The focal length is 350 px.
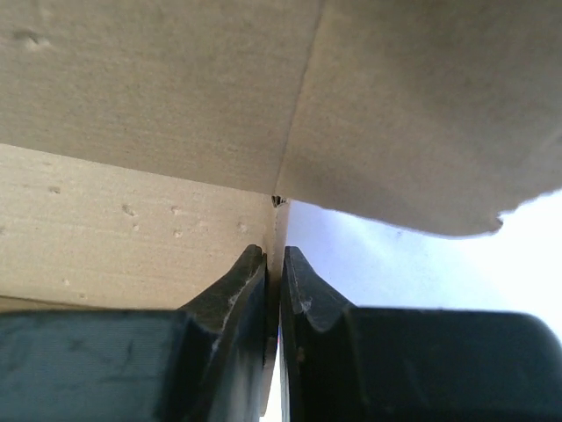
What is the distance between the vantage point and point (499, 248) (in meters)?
0.145

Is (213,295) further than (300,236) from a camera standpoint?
No

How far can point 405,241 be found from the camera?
152 mm

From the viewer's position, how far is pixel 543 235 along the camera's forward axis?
14.0 centimetres

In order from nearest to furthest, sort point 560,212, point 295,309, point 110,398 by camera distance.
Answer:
1. point 110,398
2. point 295,309
3. point 560,212

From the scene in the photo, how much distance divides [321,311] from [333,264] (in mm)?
87

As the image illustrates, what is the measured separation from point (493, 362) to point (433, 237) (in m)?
0.128

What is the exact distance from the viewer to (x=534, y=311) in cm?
15.2

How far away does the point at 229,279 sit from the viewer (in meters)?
0.099

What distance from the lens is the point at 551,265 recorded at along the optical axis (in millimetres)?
144

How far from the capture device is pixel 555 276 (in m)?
0.145

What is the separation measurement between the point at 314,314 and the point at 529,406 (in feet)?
0.157

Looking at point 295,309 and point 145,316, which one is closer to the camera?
point 145,316

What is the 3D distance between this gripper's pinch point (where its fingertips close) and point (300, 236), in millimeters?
17

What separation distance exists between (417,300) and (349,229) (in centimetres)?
4.8

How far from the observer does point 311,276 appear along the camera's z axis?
10.3 cm

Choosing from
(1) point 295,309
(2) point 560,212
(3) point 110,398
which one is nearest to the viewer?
(3) point 110,398

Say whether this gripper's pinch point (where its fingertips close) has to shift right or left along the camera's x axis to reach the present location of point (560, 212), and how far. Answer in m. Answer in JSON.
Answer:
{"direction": "right", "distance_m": 0.115}

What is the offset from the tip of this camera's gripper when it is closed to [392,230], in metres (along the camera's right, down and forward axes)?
(0.052, -0.009, 0.001)

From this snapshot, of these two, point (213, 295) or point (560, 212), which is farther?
point (560, 212)

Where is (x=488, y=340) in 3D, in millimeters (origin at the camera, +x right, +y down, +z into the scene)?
(19, 12, 32)

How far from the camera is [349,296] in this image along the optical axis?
0.166 m

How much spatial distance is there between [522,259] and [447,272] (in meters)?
0.030

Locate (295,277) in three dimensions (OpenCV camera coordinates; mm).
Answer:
(5, 20, 101)

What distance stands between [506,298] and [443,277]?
0.095 ft

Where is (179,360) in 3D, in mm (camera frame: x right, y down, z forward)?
(-9, 14, 31)
